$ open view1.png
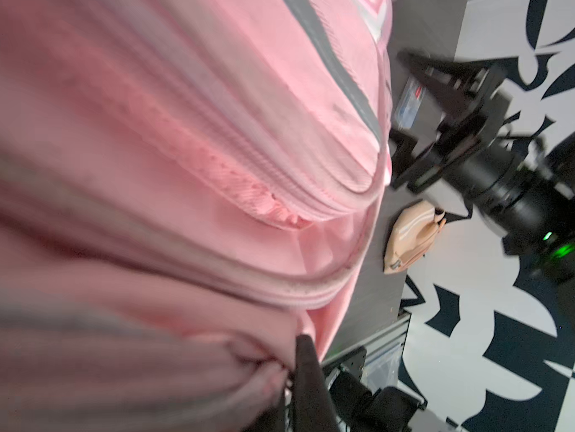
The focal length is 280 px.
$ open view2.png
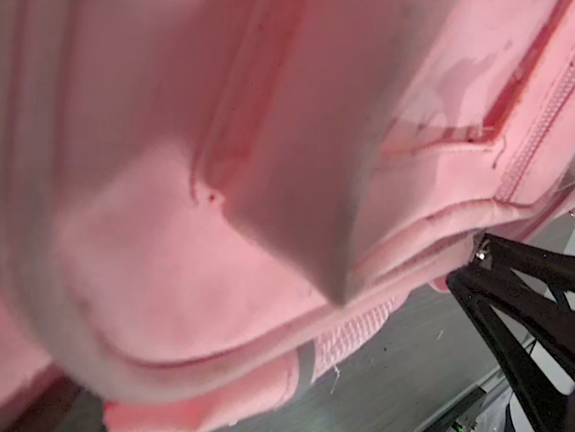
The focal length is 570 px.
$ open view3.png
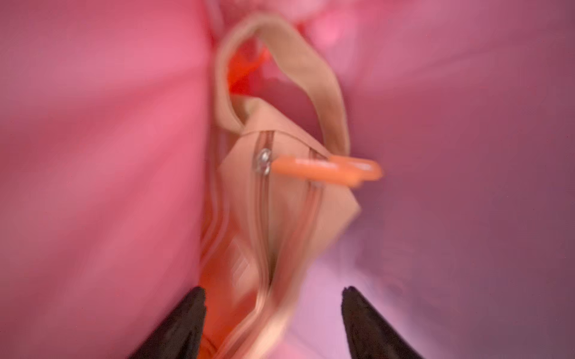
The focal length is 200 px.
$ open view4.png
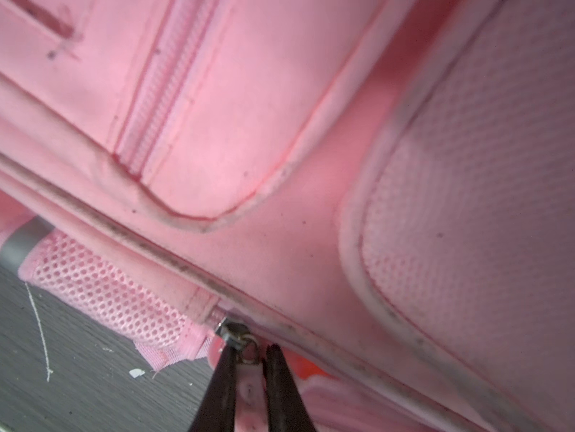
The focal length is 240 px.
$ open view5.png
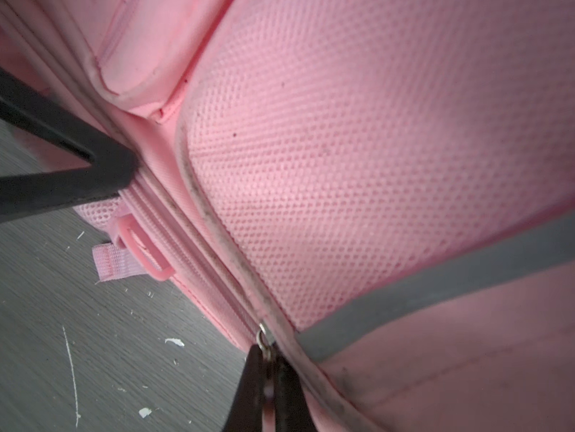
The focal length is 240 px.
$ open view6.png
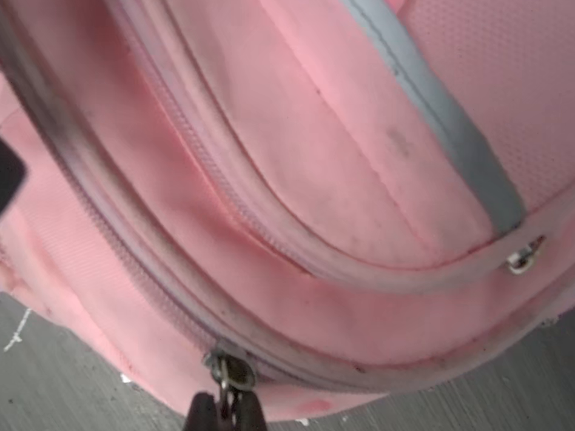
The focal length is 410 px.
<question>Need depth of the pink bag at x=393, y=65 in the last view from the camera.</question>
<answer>Roughly 4.4 inches from the viewpoint.</answer>
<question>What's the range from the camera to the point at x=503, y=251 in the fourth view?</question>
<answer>I'd say 2.8 inches.</answer>
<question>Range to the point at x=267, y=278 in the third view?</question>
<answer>4.5 inches.</answer>
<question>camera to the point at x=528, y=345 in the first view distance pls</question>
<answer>The point at x=528, y=345 in the first view sits about 22.5 inches away.</answer>
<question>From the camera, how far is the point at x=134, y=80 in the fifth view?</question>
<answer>Close to 3.5 inches.</answer>
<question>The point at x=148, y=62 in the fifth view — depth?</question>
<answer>Approximately 3.3 inches.</answer>
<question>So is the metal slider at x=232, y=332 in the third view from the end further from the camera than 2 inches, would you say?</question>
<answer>Yes</answer>
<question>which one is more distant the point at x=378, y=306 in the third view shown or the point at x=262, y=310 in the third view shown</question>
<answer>The farther one is the point at x=262, y=310 in the third view shown.</answer>
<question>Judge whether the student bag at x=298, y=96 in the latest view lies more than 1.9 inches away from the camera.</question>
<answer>Yes</answer>
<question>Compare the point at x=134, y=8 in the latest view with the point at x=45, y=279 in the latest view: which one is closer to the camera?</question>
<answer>The point at x=134, y=8 in the latest view is closer to the camera.</answer>
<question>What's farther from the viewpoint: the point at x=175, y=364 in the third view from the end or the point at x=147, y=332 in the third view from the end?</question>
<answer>The more distant is the point at x=175, y=364 in the third view from the end.</answer>
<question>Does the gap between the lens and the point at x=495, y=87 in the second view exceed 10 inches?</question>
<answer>No</answer>
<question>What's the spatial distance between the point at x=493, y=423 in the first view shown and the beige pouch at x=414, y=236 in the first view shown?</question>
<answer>About 15.5 inches, straight-line.</answer>
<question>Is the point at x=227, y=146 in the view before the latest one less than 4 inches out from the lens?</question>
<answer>Yes</answer>
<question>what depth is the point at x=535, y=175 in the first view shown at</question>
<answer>9.7 inches or so.</answer>
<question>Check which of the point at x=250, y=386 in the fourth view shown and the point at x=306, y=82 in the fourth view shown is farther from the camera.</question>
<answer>The point at x=250, y=386 in the fourth view shown, by depth.</answer>
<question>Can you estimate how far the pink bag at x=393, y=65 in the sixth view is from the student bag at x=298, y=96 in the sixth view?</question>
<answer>1.1 inches or so.</answer>
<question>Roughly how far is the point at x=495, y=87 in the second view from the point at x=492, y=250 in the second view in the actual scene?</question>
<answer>I'd say 4.2 inches.</answer>
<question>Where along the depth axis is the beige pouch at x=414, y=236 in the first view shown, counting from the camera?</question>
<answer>Estimated at 23.9 inches.</answer>
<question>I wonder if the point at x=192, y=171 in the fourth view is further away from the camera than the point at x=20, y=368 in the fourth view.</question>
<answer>No</answer>
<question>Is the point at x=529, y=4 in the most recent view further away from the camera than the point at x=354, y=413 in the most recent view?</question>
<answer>No</answer>
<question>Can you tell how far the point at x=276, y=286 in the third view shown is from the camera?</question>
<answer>The depth is 4.4 inches.</answer>
